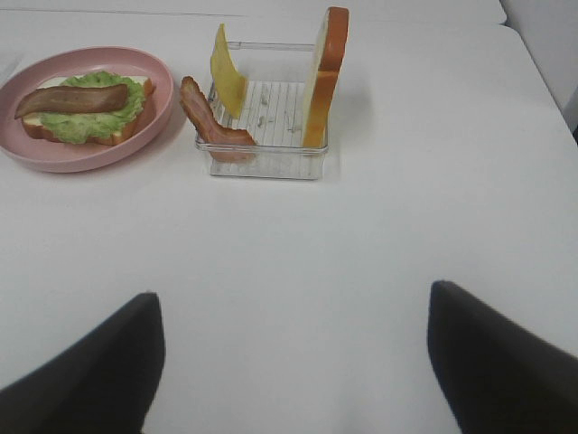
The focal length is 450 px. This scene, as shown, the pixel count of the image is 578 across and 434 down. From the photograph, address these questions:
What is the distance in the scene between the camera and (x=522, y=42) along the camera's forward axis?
0.640 metres

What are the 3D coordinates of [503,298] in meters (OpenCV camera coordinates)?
(0.181, 0.083, 0.385)

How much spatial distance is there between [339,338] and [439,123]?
0.295 m

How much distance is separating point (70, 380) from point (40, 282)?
14.58 inches

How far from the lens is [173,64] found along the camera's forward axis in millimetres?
613

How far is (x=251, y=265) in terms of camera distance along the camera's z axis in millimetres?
408

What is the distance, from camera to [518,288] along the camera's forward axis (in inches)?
15.40

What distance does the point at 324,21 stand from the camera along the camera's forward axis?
1.426 feet

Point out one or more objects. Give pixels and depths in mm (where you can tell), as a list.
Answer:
- cheese slice (226, 67): 528 mm
- clear tray (262, 167)

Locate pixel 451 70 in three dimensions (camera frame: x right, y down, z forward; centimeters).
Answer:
(21.4, -17.1, 59.8)

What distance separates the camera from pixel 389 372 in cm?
34.5

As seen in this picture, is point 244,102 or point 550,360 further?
point 244,102

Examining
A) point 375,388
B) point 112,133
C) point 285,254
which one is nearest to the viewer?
point 375,388

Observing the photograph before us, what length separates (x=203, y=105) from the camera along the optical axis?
457 millimetres

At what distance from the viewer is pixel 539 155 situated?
49.5cm

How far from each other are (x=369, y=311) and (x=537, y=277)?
0.503ft

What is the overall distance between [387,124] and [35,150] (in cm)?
39.6

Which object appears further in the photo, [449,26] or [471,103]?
[449,26]
